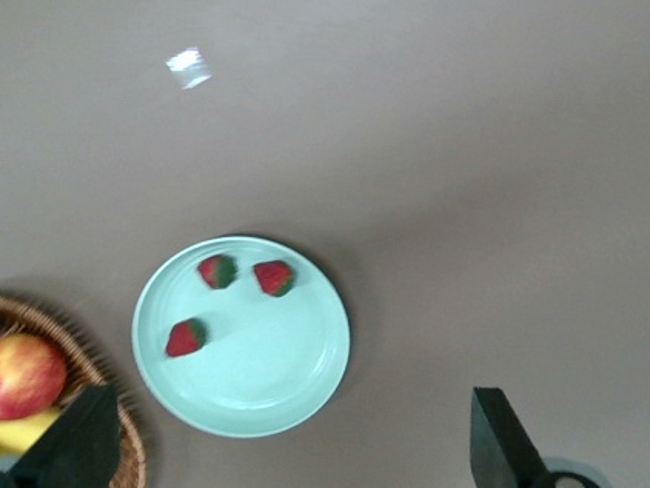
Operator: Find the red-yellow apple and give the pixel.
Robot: (x=20, y=374)
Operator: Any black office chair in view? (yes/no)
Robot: No
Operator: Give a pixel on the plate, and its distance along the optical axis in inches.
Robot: (x=282, y=368), 22.4in
